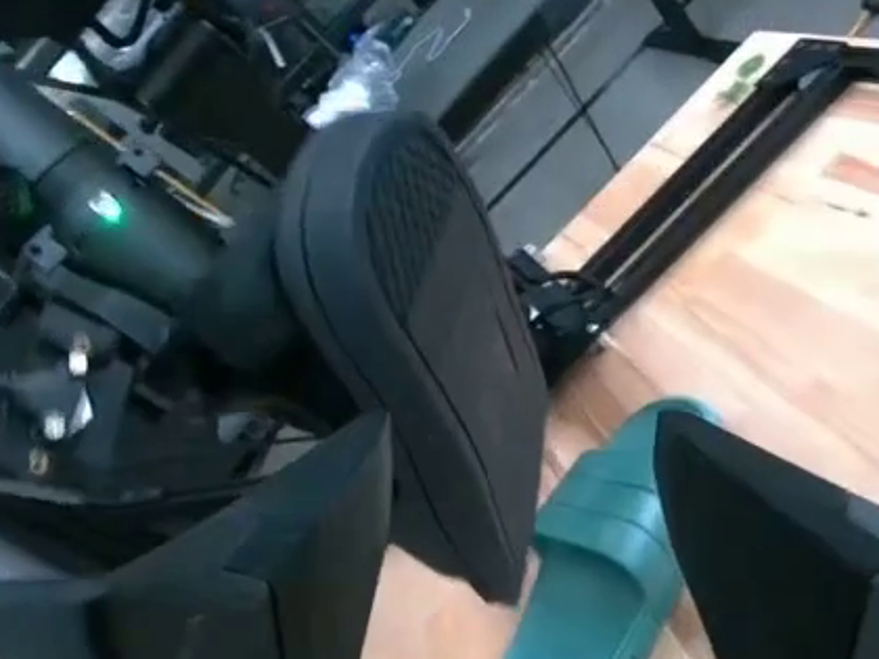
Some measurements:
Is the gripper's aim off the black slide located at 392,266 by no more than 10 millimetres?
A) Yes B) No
B
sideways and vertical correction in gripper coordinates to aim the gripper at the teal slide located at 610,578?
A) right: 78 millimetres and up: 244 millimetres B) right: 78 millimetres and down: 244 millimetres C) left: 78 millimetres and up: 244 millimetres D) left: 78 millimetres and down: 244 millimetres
B
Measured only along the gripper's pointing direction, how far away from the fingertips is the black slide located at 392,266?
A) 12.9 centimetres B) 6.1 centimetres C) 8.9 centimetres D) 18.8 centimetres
C
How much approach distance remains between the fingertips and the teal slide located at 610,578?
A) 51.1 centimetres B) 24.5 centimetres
B
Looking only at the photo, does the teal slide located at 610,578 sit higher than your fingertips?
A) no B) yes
A
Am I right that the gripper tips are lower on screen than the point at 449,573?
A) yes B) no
B
